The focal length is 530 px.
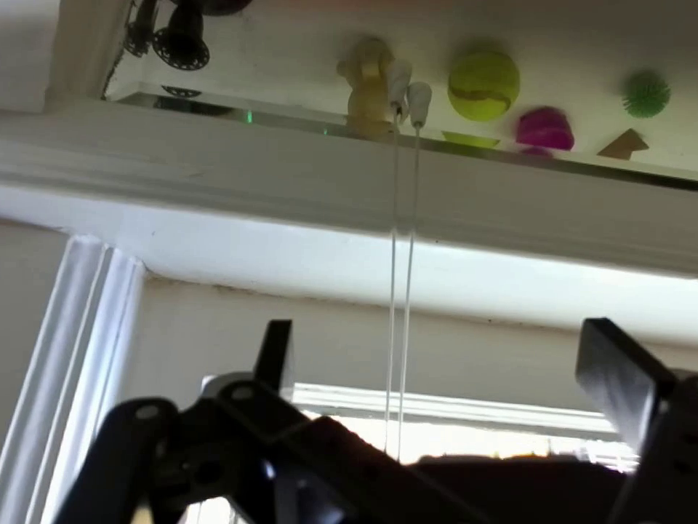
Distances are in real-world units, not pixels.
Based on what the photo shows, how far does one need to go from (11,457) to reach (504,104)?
0.45 meters

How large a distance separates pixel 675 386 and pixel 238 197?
168 millimetres

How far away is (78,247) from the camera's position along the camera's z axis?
245 millimetres

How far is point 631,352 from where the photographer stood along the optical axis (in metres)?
0.14

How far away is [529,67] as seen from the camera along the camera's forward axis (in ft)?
1.63

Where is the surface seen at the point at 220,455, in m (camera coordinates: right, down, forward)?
(-0.027, 0.041, 0.112)

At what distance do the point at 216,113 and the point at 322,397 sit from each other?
0.16m

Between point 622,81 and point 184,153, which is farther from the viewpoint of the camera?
point 622,81

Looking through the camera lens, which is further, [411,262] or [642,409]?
[411,262]

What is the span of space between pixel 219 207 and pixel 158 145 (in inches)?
1.88

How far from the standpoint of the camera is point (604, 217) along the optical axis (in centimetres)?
26.8

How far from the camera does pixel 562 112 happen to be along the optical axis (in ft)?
1.79

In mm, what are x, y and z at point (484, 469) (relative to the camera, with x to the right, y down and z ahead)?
(24, 36, 94)

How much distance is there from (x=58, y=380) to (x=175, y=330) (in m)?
0.06

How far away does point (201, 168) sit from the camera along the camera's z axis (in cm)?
22.9

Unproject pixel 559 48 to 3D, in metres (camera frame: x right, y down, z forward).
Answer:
(0.186, -0.189, 0.477)

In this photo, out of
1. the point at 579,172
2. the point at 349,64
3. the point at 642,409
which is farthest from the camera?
the point at 349,64

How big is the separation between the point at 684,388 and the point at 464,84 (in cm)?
41.4

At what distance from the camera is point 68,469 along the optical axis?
0.23 metres

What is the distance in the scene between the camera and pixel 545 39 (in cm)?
47.0

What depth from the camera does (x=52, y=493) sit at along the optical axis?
0.712ft

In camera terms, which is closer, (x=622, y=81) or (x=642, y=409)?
(x=642, y=409)

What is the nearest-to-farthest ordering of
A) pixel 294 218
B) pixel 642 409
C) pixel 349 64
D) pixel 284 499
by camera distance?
pixel 284 499
pixel 642 409
pixel 294 218
pixel 349 64
